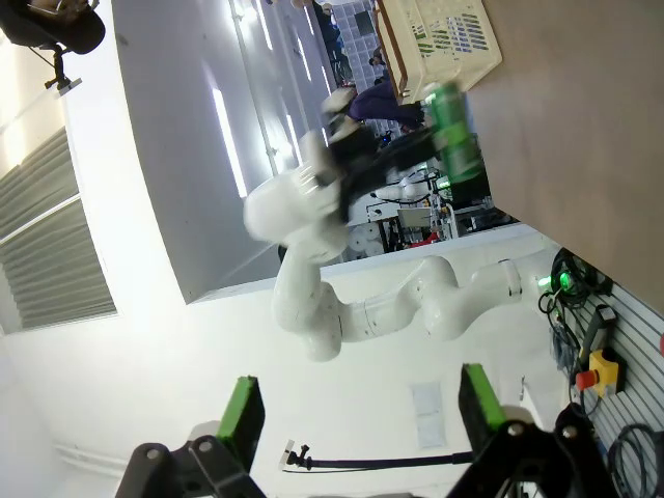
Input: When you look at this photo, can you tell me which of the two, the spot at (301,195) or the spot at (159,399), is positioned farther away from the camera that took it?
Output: the spot at (159,399)
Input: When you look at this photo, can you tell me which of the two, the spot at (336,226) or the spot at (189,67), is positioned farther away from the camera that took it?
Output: the spot at (189,67)
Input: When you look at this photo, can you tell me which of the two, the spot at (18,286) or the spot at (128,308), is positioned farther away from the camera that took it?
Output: the spot at (18,286)
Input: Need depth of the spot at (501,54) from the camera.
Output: 0.63 m
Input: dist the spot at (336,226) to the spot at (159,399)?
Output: 2.50 m
